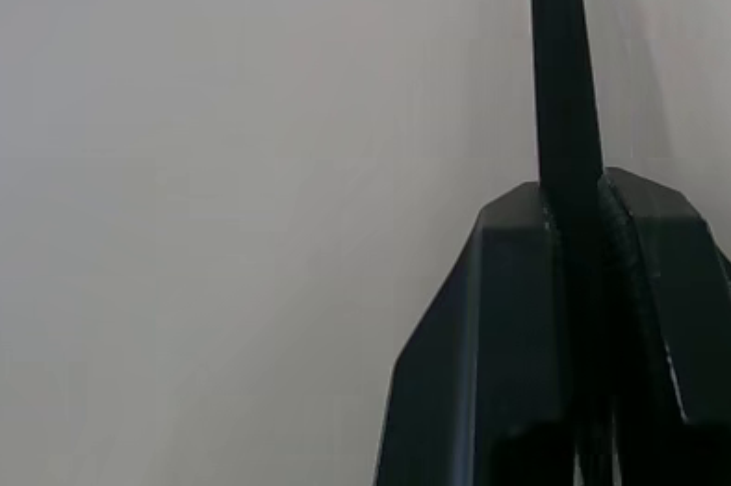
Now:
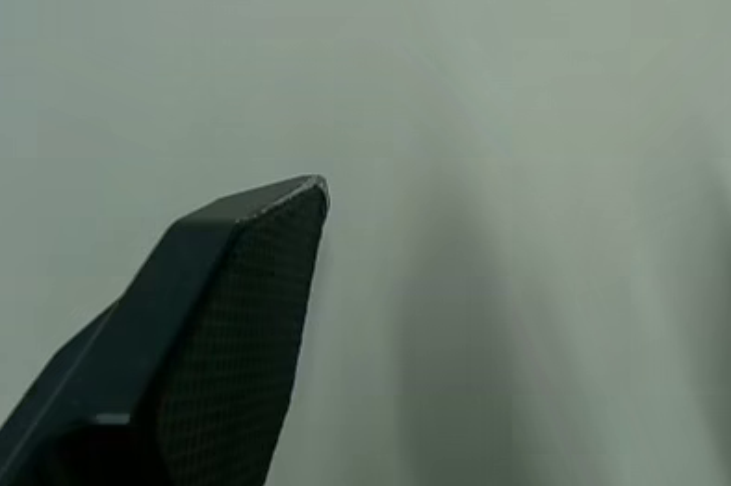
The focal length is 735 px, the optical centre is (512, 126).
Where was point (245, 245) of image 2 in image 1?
on the gripper
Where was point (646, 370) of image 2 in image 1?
out of view
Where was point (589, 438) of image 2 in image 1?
out of view
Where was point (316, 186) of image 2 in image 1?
on the gripper
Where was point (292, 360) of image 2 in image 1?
on the gripper
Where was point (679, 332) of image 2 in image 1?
out of view
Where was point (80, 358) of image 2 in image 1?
on the gripper
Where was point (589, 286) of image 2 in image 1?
out of view
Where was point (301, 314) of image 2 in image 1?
on the gripper
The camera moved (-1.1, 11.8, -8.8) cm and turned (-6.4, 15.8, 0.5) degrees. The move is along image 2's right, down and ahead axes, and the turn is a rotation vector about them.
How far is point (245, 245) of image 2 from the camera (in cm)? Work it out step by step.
Match in image 1: it moves with the camera, so can't triangulate
Estimated depth ~ 7.2 cm
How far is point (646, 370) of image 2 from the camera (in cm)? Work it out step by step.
Match in image 1: out of view, so can't triangulate
Estimated depth ~ 11.8 cm
